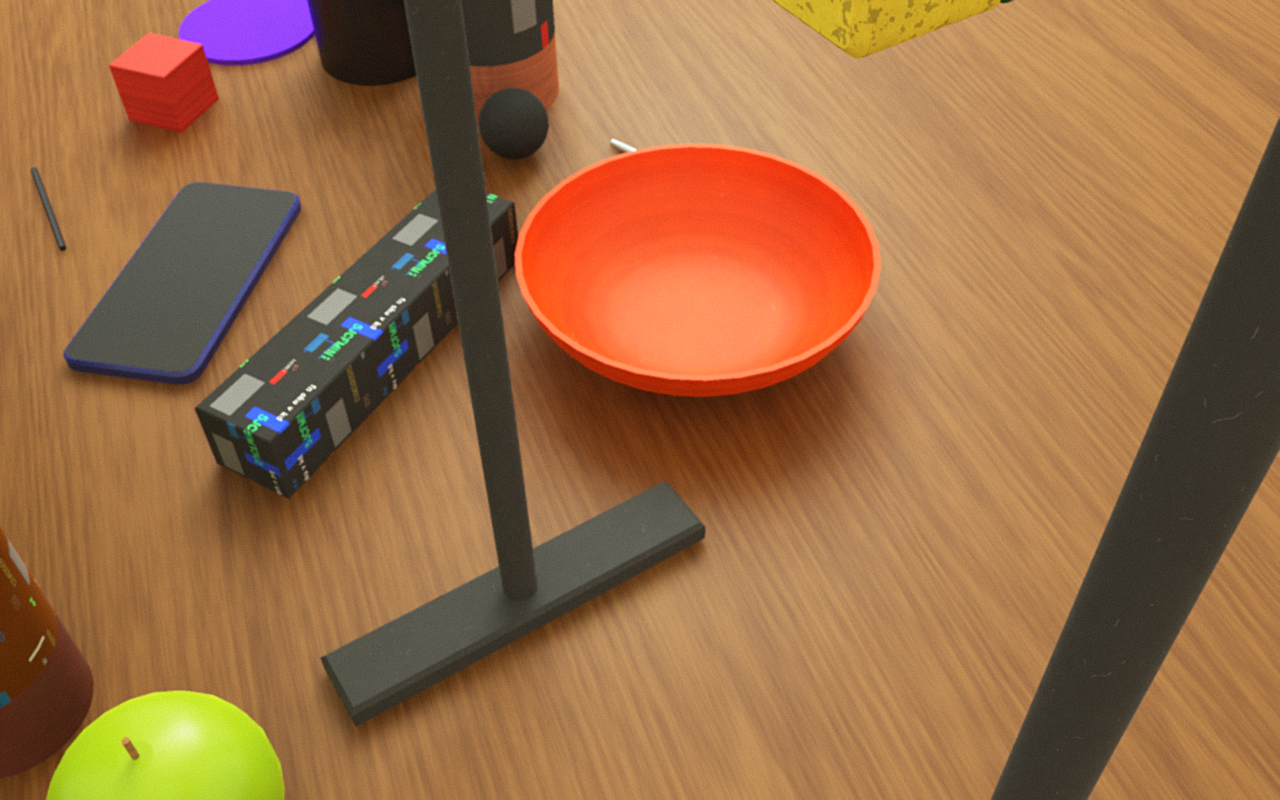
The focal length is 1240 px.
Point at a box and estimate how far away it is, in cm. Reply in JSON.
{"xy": [343, 352], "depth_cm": 55.1}
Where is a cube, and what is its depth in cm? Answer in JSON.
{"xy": [164, 82], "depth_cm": 71.1}
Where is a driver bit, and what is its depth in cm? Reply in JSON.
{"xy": [48, 209], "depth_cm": 68.3}
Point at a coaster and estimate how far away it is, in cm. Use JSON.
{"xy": [248, 29], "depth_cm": 81.0}
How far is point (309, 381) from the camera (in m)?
0.539
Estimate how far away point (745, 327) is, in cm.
60.8
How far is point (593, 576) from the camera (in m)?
0.498
